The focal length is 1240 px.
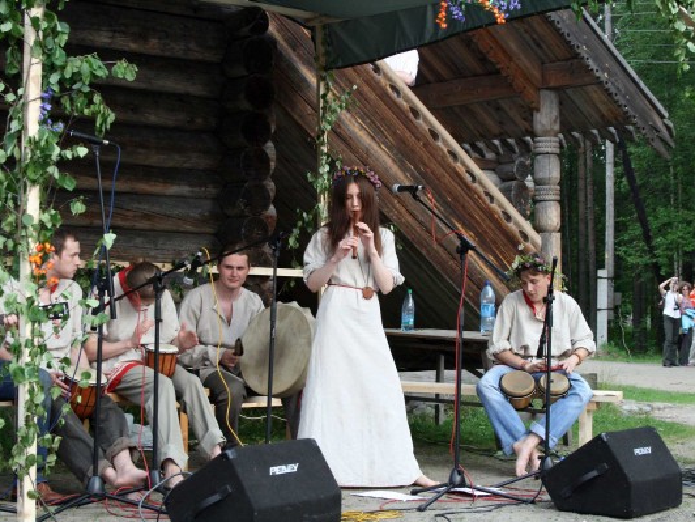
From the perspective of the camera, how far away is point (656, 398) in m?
14.9

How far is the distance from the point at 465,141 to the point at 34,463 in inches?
419

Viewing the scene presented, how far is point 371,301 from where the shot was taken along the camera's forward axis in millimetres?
7556

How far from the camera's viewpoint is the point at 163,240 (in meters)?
10.7

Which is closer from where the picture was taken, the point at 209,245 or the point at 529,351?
the point at 529,351

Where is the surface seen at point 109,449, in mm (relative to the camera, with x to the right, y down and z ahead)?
(-1335, 1054, 6923)

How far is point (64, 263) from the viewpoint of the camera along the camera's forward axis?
275 inches

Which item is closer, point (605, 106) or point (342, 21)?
point (342, 21)

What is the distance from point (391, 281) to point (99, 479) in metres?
2.12

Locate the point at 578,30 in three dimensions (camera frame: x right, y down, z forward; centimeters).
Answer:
(225, -224, 1211)

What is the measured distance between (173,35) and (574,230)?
3235 cm

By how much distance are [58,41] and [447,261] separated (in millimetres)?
5911

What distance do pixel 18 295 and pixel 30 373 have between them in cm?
43

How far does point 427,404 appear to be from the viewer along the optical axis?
39.0ft

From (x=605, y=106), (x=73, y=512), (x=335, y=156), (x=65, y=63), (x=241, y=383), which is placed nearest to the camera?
(x=65, y=63)

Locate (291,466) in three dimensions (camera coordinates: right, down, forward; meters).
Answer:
(-0.26, 0.94, 5.69)

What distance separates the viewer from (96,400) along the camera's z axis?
269 inches

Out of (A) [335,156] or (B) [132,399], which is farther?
(A) [335,156]

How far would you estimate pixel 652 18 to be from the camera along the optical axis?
3811cm

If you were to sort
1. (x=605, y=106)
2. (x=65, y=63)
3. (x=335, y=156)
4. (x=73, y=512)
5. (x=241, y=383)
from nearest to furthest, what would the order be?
(x=65, y=63) → (x=73, y=512) → (x=241, y=383) → (x=335, y=156) → (x=605, y=106)

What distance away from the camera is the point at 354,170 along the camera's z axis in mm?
7559

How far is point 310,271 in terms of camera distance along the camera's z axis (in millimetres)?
7561

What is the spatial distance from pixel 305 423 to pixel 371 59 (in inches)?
114
